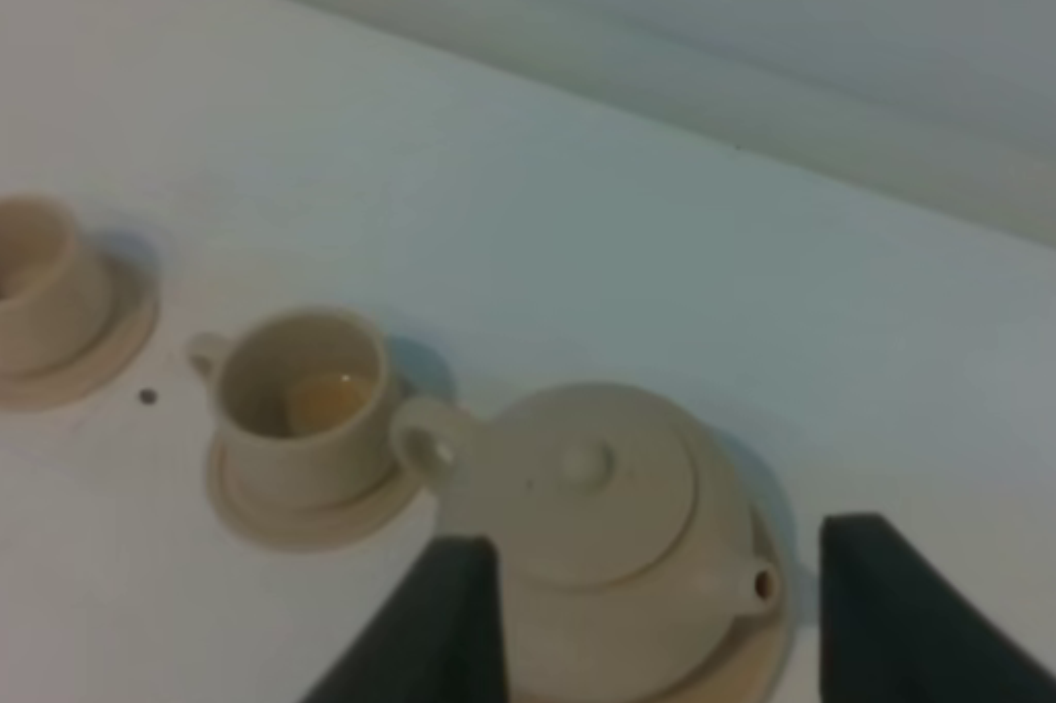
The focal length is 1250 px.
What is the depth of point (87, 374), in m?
0.434
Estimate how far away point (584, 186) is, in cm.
48.6
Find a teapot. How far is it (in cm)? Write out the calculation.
Position in the image: (609, 501)
Edges: (531, 396), (675, 682)
Apparent size = √((675 − 531)² + (682 − 396)²) = 320 px
Actual size ≈ 8.3 cm
Depth = focal length × actual size / apparent size = 1250 × 8.3 / 320 = 32.4 cm
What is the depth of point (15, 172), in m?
0.507
